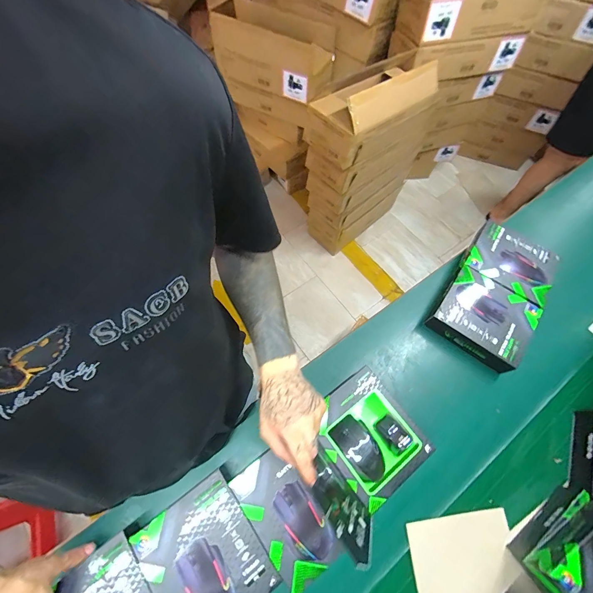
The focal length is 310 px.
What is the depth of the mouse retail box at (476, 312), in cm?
66.8
